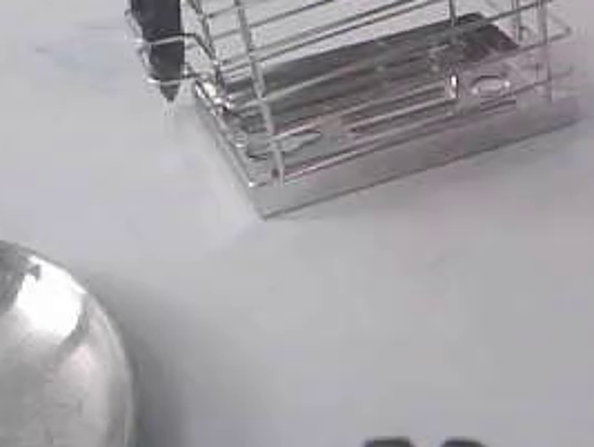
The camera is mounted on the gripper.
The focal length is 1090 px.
Operator: camera to pixel column 274, row 50 distance pls
[a] 41.3 inches
[b] 22.4 inches
Robot: [b] 22.4 inches
Operator: camera to the plate at column 32, row 408 distance pls
[a] 28.1 inches
[b] 14.3 inches
Robot: [b] 14.3 inches
Operator: camera to pixel column 154, row 434 distance pls
[a] 14.0 inches
[b] 25.6 inches
Robot: [a] 14.0 inches
Operator: camera to pixel column 25, row 65 distance pls
[a] 7.2 inches
[b] 10.7 inches
[c] 23.1 inches
[d] 15.7 inches
Robot: [c] 23.1 inches
Operator: camera to pixel column 385, row 36 distance pls
[a] 45.6 inches
[b] 21.6 inches
[c] 96.3 inches
[d] 10.2 inches
Robot: [b] 21.6 inches
Operator: camera to pixel column 535, row 107 distance pls
[a] 28.7 inches
[b] 19.1 inches
Robot: [b] 19.1 inches
Operator: So how far away from us is pixel column 479, row 47 in this picture?
[a] 13.4 inches
[b] 20.8 inches
Robot: [b] 20.8 inches
Operator: Estimate the true distance between the plate at column 32, row 408 and pixel column 479, row 47.
[a] 6.0 inches
[b] 11.0 inches
[c] 36.7 inches
[d] 20.1 inches
Robot: [b] 11.0 inches
